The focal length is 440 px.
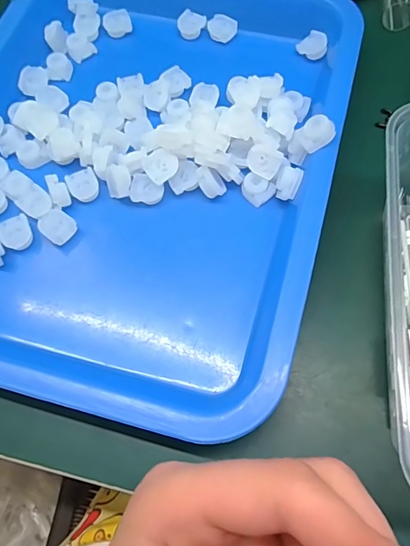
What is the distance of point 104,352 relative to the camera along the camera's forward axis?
0.739 feet

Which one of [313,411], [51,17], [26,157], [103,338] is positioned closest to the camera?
[313,411]

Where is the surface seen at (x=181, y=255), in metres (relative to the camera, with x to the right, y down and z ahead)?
(-0.013, -0.010, 0.246)

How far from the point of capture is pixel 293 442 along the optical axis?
0.671ft

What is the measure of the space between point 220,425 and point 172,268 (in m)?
0.093

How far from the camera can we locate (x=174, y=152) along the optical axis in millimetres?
247

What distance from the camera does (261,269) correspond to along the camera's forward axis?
23.4 centimetres

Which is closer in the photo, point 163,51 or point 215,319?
point 215,319

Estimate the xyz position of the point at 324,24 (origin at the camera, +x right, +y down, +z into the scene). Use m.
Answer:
(0.077, -0.160, 0.278)

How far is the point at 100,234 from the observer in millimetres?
250

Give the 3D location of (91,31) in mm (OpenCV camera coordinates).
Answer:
(-78, -167, 308)

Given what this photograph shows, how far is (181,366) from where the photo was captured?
218 mm

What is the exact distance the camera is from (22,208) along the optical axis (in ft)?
0.825

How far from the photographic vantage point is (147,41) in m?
0.309

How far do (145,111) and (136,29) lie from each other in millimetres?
79

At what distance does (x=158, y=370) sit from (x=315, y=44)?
0.229 meters

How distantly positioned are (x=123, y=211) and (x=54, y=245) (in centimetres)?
4.3

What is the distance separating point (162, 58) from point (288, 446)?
0.262 m

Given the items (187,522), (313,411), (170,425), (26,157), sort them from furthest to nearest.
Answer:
(26,157) → (313,411) → (170,425) → (187,522)

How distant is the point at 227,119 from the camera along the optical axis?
24.3 centimetres

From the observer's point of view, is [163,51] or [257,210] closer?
[257,210]

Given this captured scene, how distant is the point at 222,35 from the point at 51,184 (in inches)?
6.21

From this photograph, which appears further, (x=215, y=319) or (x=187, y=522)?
(x=215, y=319)
